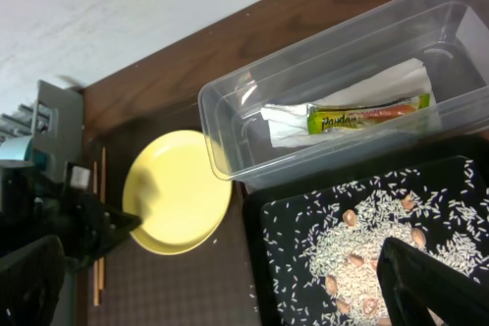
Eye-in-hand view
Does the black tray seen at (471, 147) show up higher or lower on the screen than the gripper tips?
higher
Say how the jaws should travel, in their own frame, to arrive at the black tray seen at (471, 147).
right: 27.0 centimetres, down: 6.8 centimetres, forward: 23.6 centimetres
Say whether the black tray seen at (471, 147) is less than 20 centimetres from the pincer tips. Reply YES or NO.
NO
